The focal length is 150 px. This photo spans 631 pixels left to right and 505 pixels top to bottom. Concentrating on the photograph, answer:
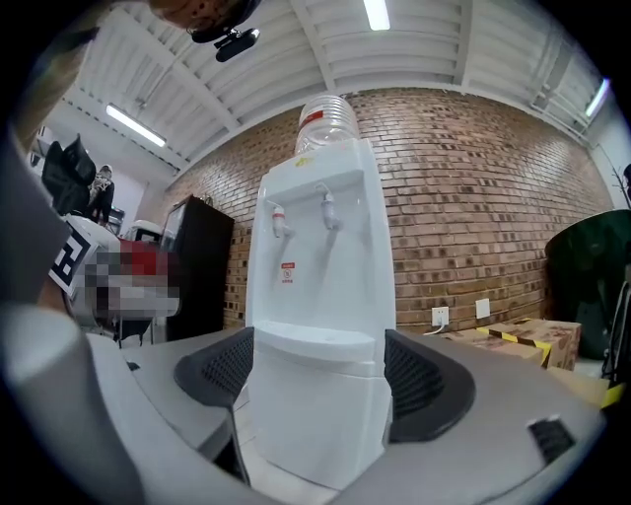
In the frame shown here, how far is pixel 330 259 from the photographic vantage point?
0.885 feet

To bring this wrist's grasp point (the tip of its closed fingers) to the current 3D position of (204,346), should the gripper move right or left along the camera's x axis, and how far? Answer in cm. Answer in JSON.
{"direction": "left", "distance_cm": 4.5}

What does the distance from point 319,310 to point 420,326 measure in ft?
2.054

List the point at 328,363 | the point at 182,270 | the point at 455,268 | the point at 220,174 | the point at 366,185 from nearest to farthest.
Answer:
the point at 328,363, the point at 366,185, the point at 455,268, the point at 182,270, the point at 220,174

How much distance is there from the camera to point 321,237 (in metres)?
0.286

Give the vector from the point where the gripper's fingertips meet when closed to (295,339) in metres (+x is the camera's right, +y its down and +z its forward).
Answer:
(-0.027, 0.079, 0.109)

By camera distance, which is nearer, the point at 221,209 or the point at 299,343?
the point at 299,343

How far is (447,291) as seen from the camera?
57.0cm

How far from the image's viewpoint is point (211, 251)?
88.7 cm

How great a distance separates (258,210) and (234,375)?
35.1 cm

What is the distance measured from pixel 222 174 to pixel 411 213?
1854 mm

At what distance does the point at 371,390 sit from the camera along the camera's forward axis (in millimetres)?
172

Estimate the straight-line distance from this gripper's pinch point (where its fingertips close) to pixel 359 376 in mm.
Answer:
164

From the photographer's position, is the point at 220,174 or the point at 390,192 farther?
the point at 220,174

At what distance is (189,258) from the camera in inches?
28.83

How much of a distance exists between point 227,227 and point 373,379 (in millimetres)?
1211

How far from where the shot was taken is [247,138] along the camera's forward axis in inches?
55.02

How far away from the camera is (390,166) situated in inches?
31.08

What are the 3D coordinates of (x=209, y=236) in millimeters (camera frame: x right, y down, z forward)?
(-726, -137, 870)

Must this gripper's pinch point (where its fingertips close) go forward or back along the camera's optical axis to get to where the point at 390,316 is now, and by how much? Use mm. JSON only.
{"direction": "forward", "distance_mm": 77}

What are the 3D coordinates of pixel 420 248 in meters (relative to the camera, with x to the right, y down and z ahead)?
(0.519, -0.042, 0.656)

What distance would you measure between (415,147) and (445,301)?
97.0 cm

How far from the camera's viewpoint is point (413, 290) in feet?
2.064

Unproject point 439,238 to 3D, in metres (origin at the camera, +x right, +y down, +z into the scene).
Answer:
(0.625, -0.093, 0.631)

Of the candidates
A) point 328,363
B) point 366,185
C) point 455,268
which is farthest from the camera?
point 455,268

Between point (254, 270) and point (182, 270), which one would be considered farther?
point (182, 270)

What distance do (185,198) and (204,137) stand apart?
2286 mm
